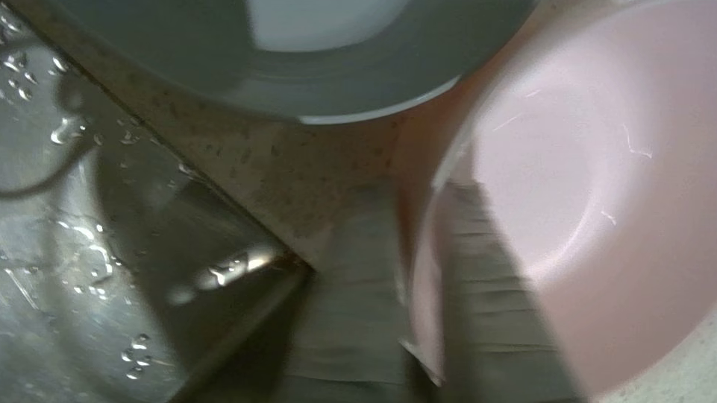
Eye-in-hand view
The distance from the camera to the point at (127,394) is 340mm.
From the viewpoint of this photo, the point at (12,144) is 305mm away.
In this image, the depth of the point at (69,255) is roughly 322mm.
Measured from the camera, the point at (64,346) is 335mm away.
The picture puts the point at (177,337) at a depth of 335mm.
